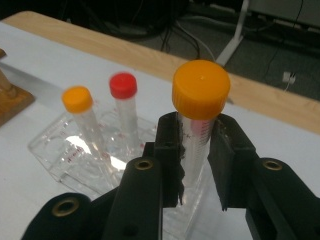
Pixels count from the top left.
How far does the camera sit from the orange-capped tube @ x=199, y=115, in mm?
64mm

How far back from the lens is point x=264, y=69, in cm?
139.4cm

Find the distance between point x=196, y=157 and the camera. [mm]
96mm

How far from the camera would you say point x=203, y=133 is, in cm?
8.3cm

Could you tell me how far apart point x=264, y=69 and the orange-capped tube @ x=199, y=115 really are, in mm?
1531mm

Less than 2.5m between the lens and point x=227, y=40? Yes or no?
Yes

